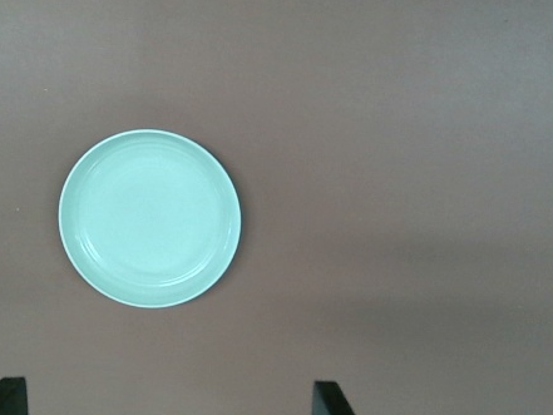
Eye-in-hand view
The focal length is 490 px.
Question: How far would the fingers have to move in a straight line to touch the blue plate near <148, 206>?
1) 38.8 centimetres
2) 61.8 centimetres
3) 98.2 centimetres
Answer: 1)

